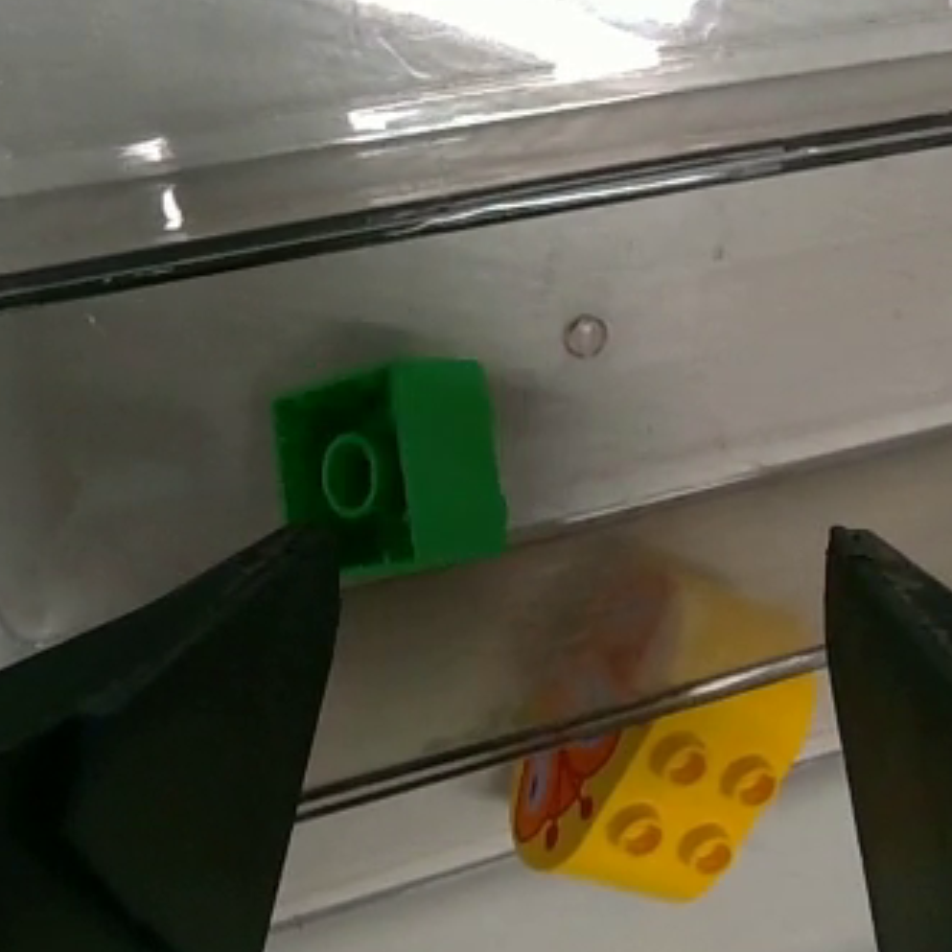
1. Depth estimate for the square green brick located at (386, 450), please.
173 mm
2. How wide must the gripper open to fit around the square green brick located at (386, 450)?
36 mm
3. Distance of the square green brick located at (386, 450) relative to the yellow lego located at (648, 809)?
84 mm
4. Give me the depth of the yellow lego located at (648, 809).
205 mm
